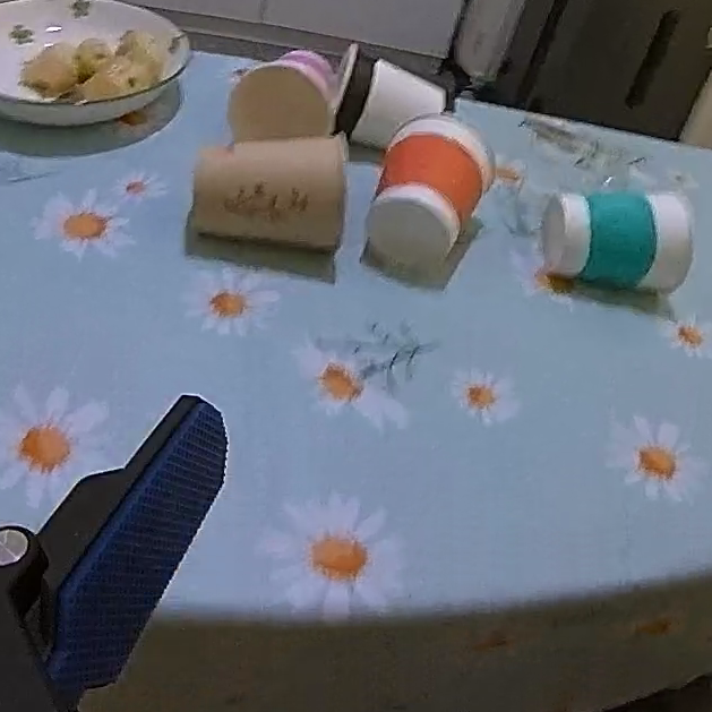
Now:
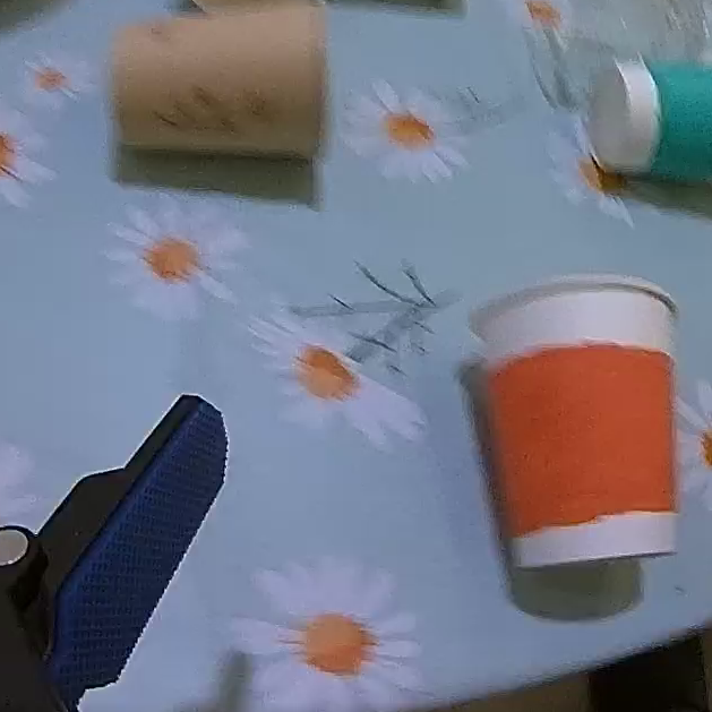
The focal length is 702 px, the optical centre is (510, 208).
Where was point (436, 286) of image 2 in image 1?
[425, 337]
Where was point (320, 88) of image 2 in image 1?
[343, 195]
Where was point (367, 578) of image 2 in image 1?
[367, 513]
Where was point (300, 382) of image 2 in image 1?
[320, 385]
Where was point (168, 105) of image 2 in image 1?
[232, 192]
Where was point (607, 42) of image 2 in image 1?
[556, 190]
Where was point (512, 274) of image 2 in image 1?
[481, 335]
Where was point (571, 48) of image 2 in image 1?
[529, 199]
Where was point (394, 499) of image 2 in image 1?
[390, 464]
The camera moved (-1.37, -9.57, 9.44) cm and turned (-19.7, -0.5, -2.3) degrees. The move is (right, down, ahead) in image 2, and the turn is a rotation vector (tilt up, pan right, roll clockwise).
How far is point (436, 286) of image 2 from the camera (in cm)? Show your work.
Same point in image 1: (425, 337)
Lens distortion: small
With the camera's turn undone = (425, 337) rotated by (19.7, 0.5, 2.3) degrees = (431, 90)
Parallax in y = 90 - 286 = -196 px
Pixels from centre = 90 - 208 = -118 px
Depth = (focal length × move down - pixels from centre × move ahead) / parallax = (702 × (-9.57) - (-118) × 9.44) / (-196) = (-6718.14 - (-1113.92)) / (-196) = -5604.22 / (-196) = 28.6 cm
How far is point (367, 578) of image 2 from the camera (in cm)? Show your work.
Same point in image 1: (367, 513)
Lens distortion: too large to triangulate
Depth by eye ≈ 20.6 cm
